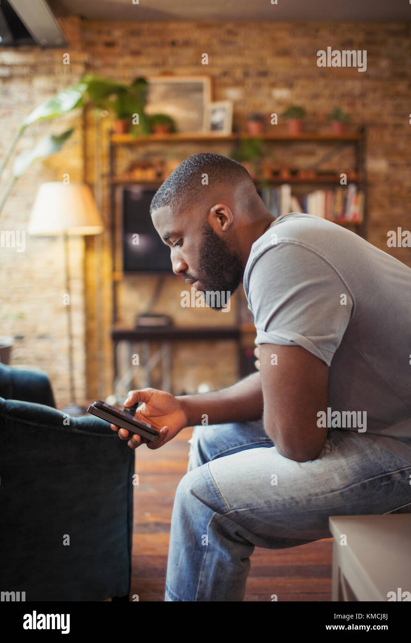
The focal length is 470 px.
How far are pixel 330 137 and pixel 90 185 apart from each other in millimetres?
2046

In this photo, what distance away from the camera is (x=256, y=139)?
12.4 ft

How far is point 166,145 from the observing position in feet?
13.1

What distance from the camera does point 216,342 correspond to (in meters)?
4.12

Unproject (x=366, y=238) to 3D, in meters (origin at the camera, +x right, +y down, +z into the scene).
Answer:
(1.38, -0.71, 4.02)

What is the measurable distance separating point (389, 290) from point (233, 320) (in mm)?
3188

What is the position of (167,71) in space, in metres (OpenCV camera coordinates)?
(-0.32, -2.10, 3.95)

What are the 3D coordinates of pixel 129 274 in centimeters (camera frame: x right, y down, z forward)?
(-63, -39, 386)

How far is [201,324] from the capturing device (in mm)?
4066

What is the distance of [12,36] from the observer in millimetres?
3695

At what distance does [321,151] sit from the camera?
4.05 metres

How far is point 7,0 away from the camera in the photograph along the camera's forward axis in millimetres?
3162

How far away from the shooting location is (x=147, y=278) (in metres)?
4.07

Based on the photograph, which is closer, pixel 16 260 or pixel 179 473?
pixel 179 473

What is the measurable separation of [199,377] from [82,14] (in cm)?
314

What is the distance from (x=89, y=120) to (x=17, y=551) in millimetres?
3639

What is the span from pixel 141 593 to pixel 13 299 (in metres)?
2.99

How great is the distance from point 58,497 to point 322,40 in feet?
13.7

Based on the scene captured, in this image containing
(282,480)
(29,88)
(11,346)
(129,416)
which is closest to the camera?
(282,480)

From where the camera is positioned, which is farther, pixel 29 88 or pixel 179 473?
pixel 29 88

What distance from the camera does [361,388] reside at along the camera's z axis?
3.03 feet

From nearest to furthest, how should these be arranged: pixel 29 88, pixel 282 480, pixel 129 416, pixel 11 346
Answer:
pixel 282 480, pixel 129 416, pixel 11 346, pixel 29 88

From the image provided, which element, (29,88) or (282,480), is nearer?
(282,480)
